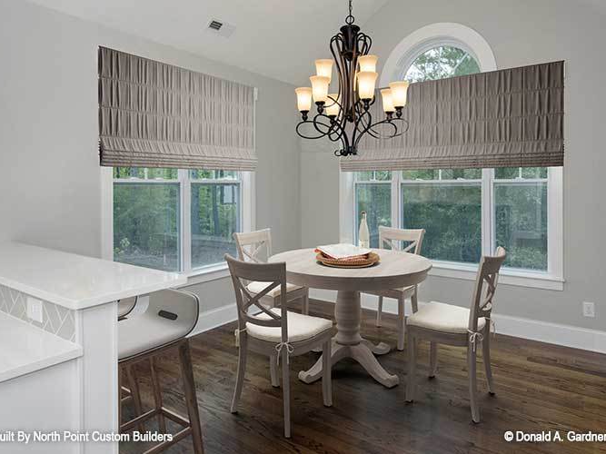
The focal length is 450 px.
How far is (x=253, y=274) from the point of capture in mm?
2398

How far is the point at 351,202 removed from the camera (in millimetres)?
5135

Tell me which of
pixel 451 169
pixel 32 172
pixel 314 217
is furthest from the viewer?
pixel 314 217

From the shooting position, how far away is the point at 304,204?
5.41 metres

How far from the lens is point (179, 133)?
3835 mm

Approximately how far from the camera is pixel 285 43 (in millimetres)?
4490

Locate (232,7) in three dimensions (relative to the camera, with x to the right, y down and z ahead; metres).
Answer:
(-0.59, -1.81, 3.72)

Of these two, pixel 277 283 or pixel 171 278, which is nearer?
pixel 171 278

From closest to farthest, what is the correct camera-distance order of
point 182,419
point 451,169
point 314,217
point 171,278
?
point 171,278 → point 182,419 → point 451,169 → point 314,217

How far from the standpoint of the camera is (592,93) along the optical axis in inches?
143

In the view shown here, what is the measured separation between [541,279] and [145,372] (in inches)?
131

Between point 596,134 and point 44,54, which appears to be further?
point 596,134

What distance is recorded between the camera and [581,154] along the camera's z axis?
370 centimetres

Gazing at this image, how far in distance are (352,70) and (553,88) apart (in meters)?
1.77

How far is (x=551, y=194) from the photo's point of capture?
3904 mm

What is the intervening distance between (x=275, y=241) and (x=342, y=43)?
8.03 ft

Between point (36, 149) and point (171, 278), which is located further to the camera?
point (36, 149)

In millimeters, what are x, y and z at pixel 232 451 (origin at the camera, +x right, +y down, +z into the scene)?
(-361, 1143, 2293)

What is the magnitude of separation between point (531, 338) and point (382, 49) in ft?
10.3

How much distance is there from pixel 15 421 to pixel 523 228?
13.2 ft

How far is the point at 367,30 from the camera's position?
481 centimetres

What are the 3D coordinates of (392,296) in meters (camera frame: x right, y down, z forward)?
(0.72, 0.57, 3.69)

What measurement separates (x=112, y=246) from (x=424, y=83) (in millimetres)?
3209
